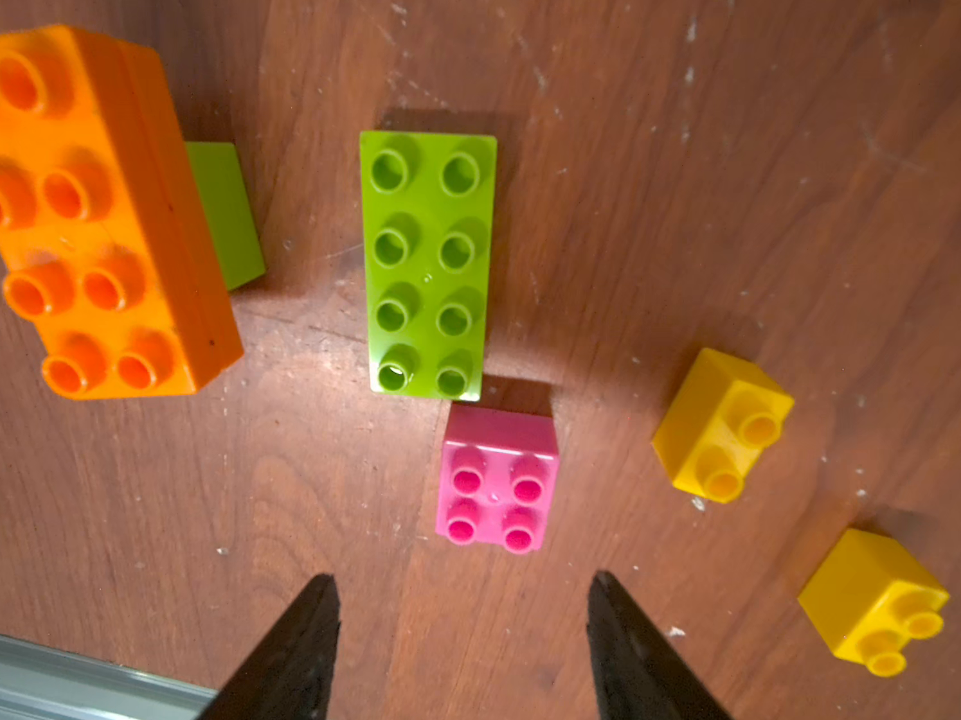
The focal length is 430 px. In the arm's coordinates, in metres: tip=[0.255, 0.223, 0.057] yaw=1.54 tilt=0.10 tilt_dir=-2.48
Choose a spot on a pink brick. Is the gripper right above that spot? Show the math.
Pink brick: pixel (497, 480)
Where the gripper would land: (476, 514)
Gap right in the picture ≈ 0.006 m
Gap up in the picture ≈ 0.010 m
Picture right, in the arm's axes = (cos(yaw), sin(yaw)) = (cos(1.54), sin(1.54)) = (0.031, 1.000)
Picture up, in the arm's axes = (-sin(yaw), cos(yaw)) = (-1.000, 0.031)
Move = gap right * picture right + gap up * picture up = 0.006 * (0.031, 1.000) + 0.010 * (-1.000, 0.031) = (-0.010, 0.006) m
New position = tip + move = (0.255, 0.223) + (-0.010, 0.006) = (0.245, 0.229) m
Distance to move = sqrt((-0.010)^2 + 0.006^2) = 0.012 m
Lined up (within 0.02 m)? 0.012 < 0.02, so yes
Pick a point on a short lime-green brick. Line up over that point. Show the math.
Short lime-green brick: pixel (223, 209)
Where the gripper would land: (476, 514)
Gap right in the picture ≈ -0.063 m
Gap up in the picture ≈ 0.074 m
Picture right, in the arm's axes = (cos(yaw), sin(yaw)) = (cos(1.54), sin(1.54)) = (0.031, 1.000)
Picture up, in the arm's axes = (-sin(yaw), cos(yaw)) = (-1.000, 0.031)
Move = gap right * picture right + gap up * picture up = -0.063 * (0.031, 1.000) + 0.074 * (-1.000, 0.031) = (-0.076, -0.061) m
New position = tip + move = (0.255, 0.223) + (-0.076, -0.061) = (0.179, 0.162) m
Distance to move = sqrt((-0.076)^2 + (-0.061)^2) = 0.097 m
Lined up to begin with (within 0.02 m)? 0.097 >= 0.02, so no
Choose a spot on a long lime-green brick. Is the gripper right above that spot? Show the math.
Long lime-green brick: pixel (428, 264)
Where the gripper would land: (476, 514)
Gap right in the picture ≈ -0.013 m
Gap up in the picture ≈ 0.063 m
Picture right, in the arm's axes = (cos(yaw), sin(yaw)) = (cos(1.54), sin(1.54)) = (0.031, 1.000)
Picture up, in the arm's axes = (-sin(yaw), cos(yaw)) = (-1.000, 0.031)
Move = gap right * picture right + gap up * picture up = -0.013 * (0.031, 1.000) + 0.063 * (-1.000, 0.031) = (-0.063, -0.011) m
New position = tip + move = (0.255, 0.223) + (-0.063, -0.011) = (0.192, 0.212) m
Distance to move = sqrt((-0.063)^2 + (-0.011)^2) = 0.064 m
Lined up (within 0.02 m)? 0.064 >= 0.02, so no
